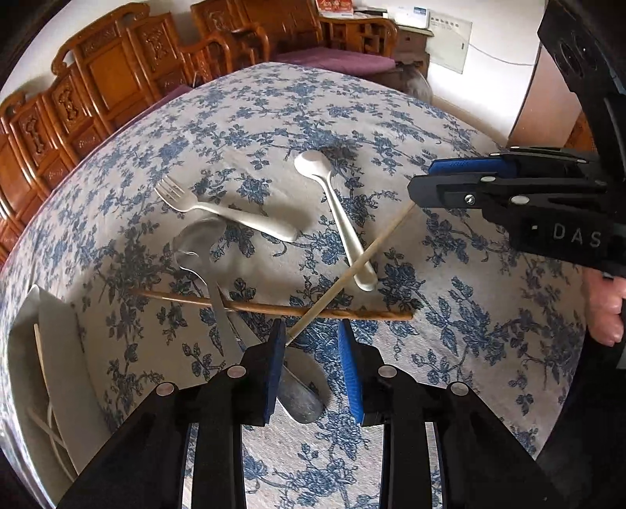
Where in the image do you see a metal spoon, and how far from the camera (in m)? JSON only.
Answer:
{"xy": [200, 239], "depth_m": 0.169}

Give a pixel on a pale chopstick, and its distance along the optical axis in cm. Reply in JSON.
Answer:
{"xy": [352, 270], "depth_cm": 15.3}

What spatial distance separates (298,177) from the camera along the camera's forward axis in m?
0.21

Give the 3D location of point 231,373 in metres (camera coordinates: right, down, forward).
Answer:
(-0.028, 0.037, 0.074)

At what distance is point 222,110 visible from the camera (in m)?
0.30

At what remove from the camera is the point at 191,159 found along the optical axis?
240mm

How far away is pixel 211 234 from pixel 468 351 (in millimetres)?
202

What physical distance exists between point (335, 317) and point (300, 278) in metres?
0.04

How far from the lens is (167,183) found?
0.730 feet

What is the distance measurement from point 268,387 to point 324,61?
1010 millimetres

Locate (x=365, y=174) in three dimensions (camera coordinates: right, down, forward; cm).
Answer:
(4.8, -8.3, 20.4)

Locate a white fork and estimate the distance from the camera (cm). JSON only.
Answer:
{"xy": [222, 211], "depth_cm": 18.3}

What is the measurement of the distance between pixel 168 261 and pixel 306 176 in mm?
140

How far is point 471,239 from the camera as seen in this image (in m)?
0.17

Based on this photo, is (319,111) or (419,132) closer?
(419,132)

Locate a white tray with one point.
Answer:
(59, 345)

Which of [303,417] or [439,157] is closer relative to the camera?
[303,417]

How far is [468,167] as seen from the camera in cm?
11.7

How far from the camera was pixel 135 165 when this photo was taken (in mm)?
258

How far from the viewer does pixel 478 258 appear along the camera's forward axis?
6.18 inches

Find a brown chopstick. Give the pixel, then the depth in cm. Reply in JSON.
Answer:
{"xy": [274, 307], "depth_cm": 14.4}

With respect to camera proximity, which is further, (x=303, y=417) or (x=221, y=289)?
(x=221, y=289)

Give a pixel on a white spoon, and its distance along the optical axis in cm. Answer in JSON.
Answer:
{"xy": [337, 212], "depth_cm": 17.4}
